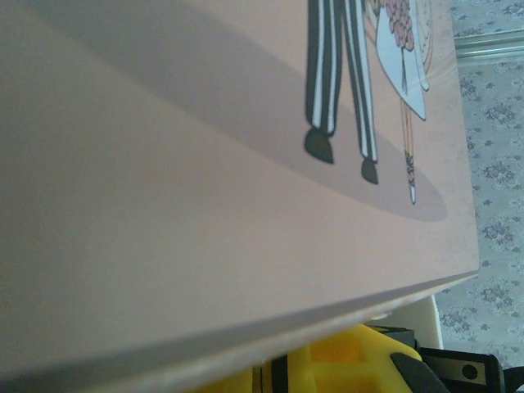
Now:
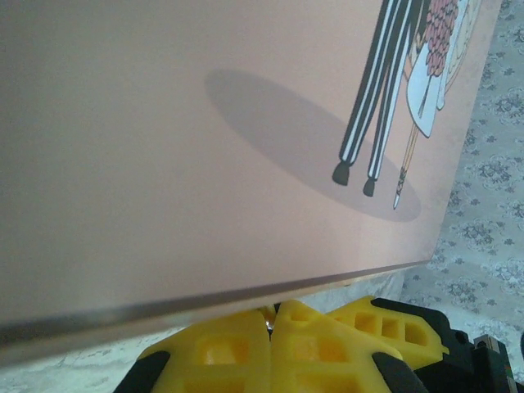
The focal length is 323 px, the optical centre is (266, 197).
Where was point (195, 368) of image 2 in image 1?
on the gripper
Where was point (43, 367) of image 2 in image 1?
out of view
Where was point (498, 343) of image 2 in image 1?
out of view
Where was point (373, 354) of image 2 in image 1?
on the gripper
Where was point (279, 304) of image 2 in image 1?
on the gripper
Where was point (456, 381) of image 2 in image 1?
out of view
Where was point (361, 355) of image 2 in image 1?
on the gripper
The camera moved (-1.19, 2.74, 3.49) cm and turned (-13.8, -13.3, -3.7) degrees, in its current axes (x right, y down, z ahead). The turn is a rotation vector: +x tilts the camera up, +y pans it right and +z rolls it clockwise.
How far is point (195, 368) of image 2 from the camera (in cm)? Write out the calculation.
In image 1: it moves with the camera, so can't triangulate
Depth ≈ 5.8 cm
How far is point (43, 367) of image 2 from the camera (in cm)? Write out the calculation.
In image 1: out of view, so can't triangulate
Depth ≈ 10.5 cm
